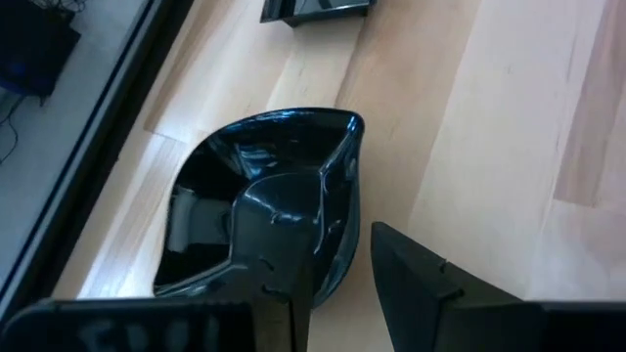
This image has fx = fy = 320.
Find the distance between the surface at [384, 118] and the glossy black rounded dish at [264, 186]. 2.5 inches.
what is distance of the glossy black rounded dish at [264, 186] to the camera 5.8 inches.
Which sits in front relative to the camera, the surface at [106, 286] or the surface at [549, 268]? The surface at [549, 268].
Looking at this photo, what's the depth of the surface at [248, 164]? 5.8 inches.
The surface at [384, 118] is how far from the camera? 5.5 inches.
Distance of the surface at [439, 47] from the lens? 5.5 inches.
